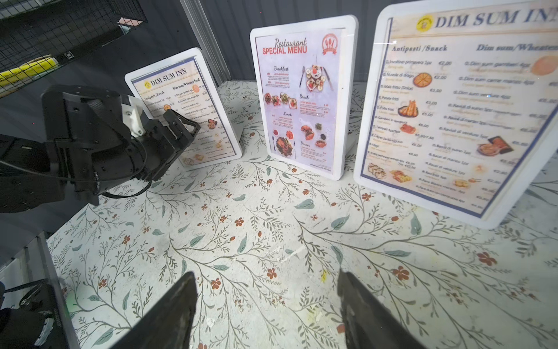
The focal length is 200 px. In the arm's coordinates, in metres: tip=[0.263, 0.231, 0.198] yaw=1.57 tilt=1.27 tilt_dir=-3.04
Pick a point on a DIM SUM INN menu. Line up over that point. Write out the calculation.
DIM SUM INN menu: pixel (466, 102)
Going straight down, the gripper lands at: (318, 340)
Error right in the picture ≈ 0.191 m
Error up in the picture ≈ 0.158 m
Picture right, in the arm's axes = (cos(yaw), sin(yaw)) = (cos(1.57), sin(1.57)) = (0.001, 1.000)
Picture up, in the arm's axes = (-sin(yaw), cos(yaw)) = (-1.000, 0.001)
Move = error right * picture right + error up * picture up = 0.191 * (0.001, 1.000) + 0.158 * (-1.000, 0.001) = (-0.158, 0.191) m
New position = tip + move = (0.263, 0.231) + (-0.158, 0.191) = (0.105, 0.422) m
Distance to move = sqrt((-0.158)^2 + 0.191^2) = 0.248 m
Already lined up (within 0.02 m)? 0.248 >= 0.02, so no
